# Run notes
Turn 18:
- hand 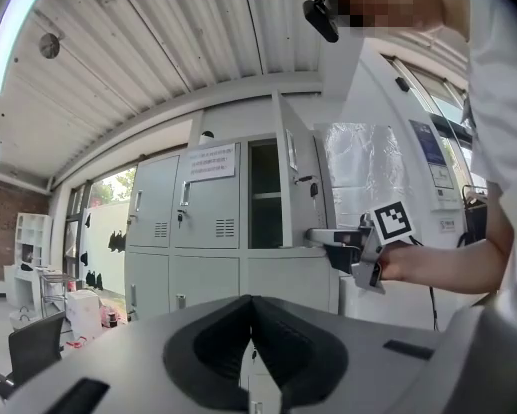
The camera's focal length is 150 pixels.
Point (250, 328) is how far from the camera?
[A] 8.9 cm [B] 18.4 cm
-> A
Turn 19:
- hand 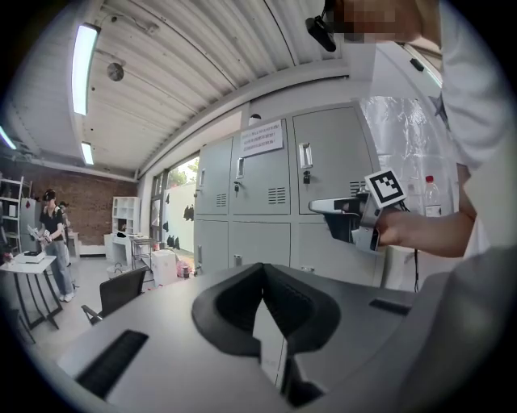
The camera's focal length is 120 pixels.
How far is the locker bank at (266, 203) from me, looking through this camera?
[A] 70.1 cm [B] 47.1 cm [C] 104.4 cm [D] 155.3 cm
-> B
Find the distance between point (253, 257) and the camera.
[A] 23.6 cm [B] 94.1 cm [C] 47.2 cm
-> C
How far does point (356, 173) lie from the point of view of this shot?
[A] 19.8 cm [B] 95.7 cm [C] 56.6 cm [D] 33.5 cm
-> D
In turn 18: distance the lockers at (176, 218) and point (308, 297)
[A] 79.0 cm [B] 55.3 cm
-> B
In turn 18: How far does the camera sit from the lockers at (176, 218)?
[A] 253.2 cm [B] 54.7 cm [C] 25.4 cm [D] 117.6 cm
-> B
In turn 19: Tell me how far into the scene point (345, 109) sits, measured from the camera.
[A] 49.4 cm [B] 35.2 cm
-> B
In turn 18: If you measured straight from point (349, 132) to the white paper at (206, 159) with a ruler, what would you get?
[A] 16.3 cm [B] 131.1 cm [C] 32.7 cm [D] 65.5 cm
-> D
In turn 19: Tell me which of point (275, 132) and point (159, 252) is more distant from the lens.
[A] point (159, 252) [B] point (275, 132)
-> A
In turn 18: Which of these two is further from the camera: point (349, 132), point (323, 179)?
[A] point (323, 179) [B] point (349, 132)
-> B
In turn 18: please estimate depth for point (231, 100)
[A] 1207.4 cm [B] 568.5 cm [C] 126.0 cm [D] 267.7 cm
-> C
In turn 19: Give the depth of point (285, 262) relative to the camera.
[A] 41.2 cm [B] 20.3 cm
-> A
